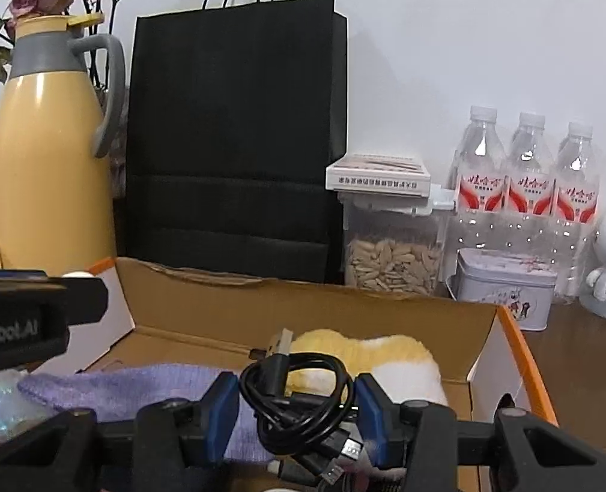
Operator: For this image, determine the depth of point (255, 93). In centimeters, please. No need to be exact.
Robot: 46 cm
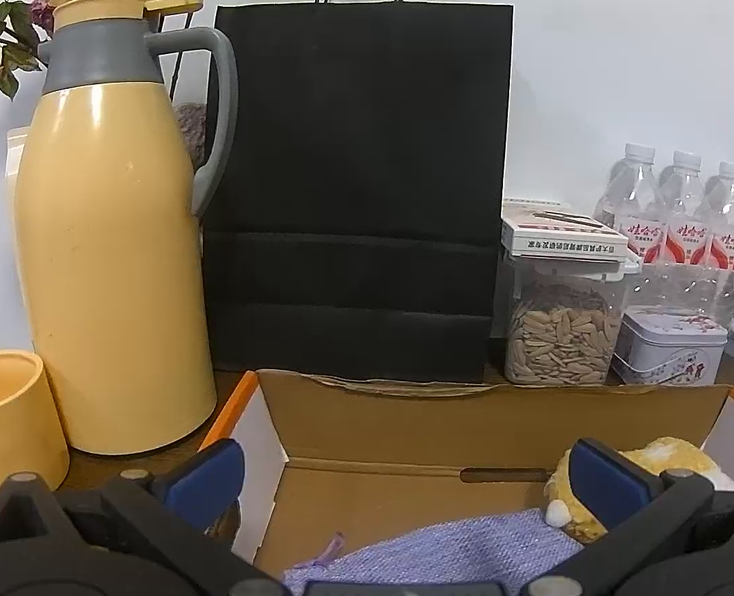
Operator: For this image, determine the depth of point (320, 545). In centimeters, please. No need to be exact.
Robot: 26 cm
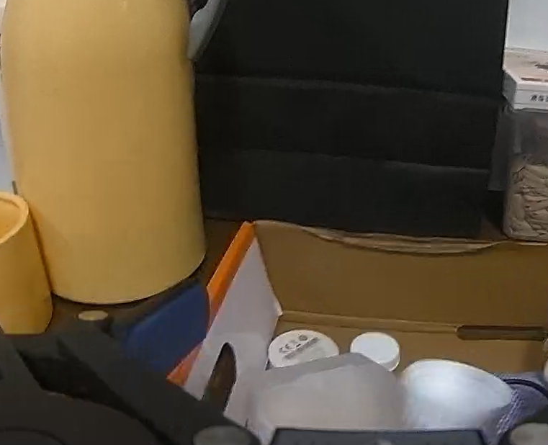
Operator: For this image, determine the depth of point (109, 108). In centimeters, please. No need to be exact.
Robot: 32 cm
